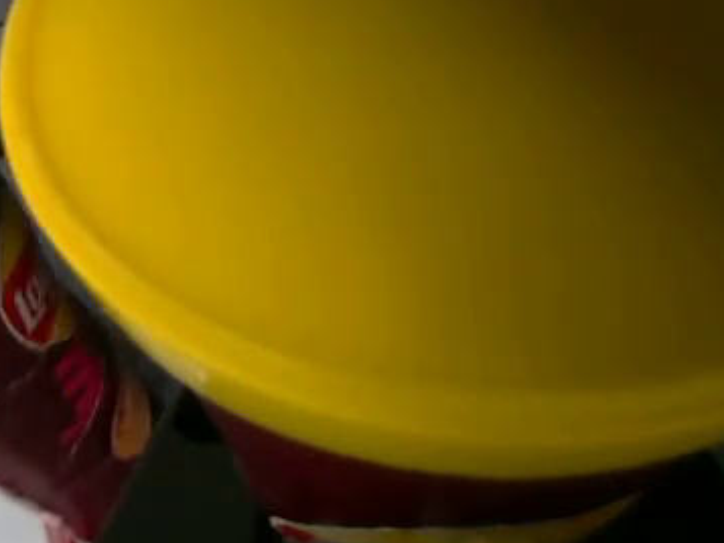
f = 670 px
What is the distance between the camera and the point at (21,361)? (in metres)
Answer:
The point at (21,361) sits about 0.163 metres away.
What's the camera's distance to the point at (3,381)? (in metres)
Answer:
It's 0.161 metres away.
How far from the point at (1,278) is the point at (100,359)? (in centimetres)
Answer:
It comes to 5.5 centimetres.
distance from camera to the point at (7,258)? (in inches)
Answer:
About 5.9 inches from the camera.
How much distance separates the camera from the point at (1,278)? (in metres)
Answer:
It's 0.149 metres away.
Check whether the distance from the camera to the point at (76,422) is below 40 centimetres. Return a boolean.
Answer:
true
